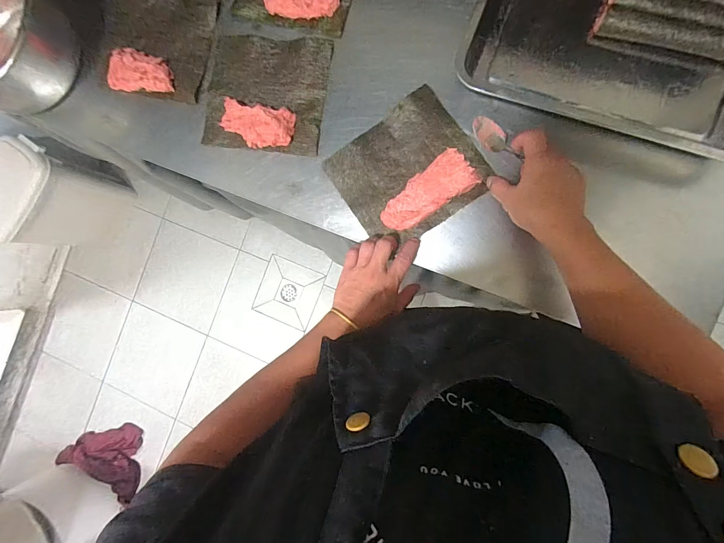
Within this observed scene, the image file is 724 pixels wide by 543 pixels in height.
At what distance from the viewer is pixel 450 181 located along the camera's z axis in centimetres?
48.5

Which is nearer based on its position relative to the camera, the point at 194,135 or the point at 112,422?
the point at 194,135

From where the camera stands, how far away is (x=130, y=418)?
147.1 centimetres

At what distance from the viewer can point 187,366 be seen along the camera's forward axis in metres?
1.569

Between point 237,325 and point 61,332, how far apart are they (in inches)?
33.44

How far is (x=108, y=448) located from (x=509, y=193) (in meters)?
1.824

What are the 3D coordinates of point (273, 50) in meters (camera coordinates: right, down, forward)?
(-0.144, -0.359, 0.545)

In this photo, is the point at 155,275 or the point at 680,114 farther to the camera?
the point at 155,275

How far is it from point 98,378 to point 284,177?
1.600m

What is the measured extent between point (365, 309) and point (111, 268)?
152.6 cm

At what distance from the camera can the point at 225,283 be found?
143.8cm

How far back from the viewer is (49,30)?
21.38 inches

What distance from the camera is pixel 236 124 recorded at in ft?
1.776

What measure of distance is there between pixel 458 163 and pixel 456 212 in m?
0.069

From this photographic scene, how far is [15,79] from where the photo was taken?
0.549 m

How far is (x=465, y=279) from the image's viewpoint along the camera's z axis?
0.495 m

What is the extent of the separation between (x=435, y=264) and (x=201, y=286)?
1260 millimetres

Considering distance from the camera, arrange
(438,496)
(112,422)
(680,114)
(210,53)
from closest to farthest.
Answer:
(438,496) < (680,114) < (210,53) < (112,422)

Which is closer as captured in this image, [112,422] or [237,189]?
[237,189]

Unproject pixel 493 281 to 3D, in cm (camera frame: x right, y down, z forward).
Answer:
(19.0, 1.5, 48.6)

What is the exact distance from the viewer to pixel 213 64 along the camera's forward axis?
1.851ft

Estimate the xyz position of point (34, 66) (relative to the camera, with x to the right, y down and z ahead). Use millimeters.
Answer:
(-543, -340, 557)

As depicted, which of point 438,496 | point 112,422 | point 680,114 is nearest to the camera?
point 438,496
